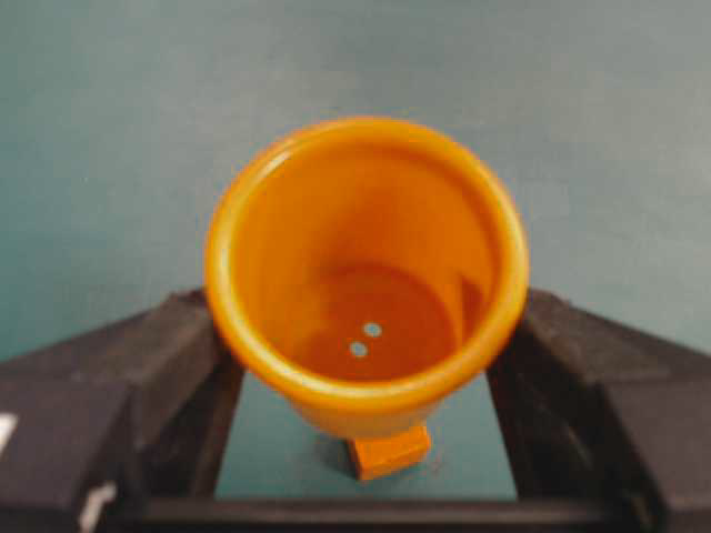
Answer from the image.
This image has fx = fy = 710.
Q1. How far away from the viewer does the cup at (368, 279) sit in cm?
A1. 16.2 centimeters

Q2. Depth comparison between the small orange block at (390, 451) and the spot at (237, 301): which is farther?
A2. the small orange block at (390, 451)

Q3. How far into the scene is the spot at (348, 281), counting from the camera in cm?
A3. 16.2 centimeters

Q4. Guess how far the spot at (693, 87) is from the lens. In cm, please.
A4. 34.6 centimeters

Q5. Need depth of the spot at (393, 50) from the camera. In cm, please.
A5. 35.1 centimeters

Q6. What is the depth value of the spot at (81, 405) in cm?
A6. 7.9 centimeters

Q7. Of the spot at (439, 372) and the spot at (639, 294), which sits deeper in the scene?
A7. the spot at (639, 294)

